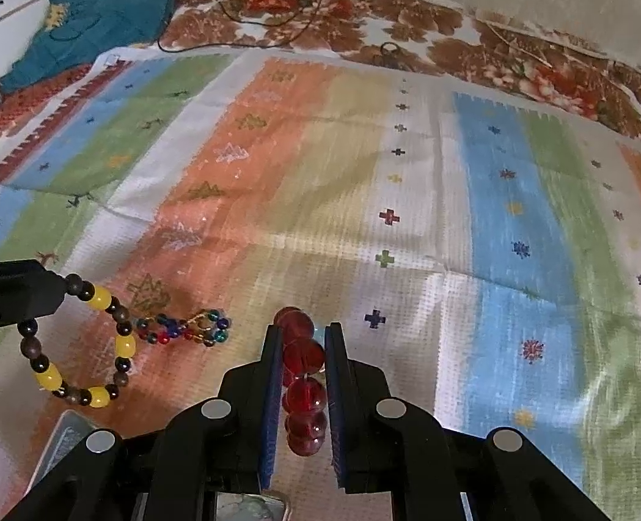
Input: need distance the spot at (x=264, y=66) to the spot at (x=541, y=126)
Report lengths in centimeters. Number only.
Output: 46.6
Input: Give me the range from the camera to the spot at (x=264, y=66). Report lengths in centimeters. Number only.
Output: 55.6
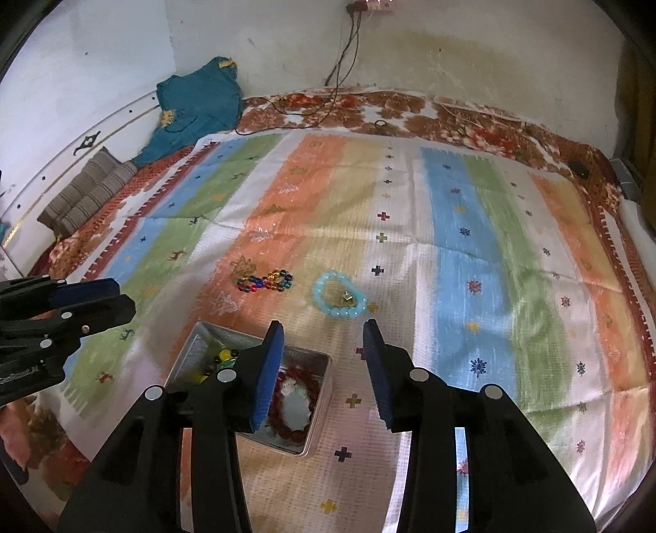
Input: need distance the spot at (x=535, y=329) to the spot at (x=240, y=455)
Report lengths in centimeters. Number only.
Output: 38.6
Input: Give me the range from the camera to the spot at (x=535, y=329). Report lengths in centimeters. Number only.
Output: 24.9
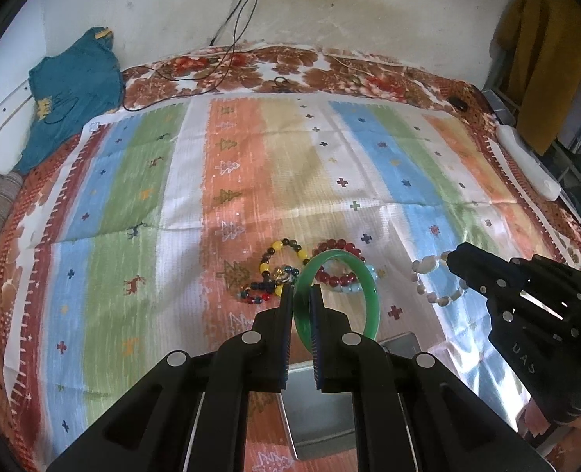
Input: need distance the spot at (x=148, y=77) to the spot at (x=261, y=93)
Report lengths in centimeters. Number only.
Output: 42.3
Input: Give me the range from the camera to the spot at (x=505, y=188). Report lengths in centimeters. Number only.
Output: 49.5
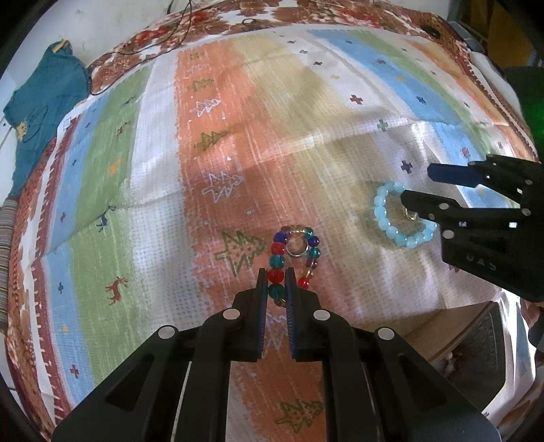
Input: need distance the spot at (x=235, y=163) to the spot at (x=354, y=276)
Report lengths in centimeters. Number only.
Output: 15.1
Input: Give me the range from the camera to the spot at (x=374, y=214). Report lengths in centimeters. Number only.
Output: 17.0
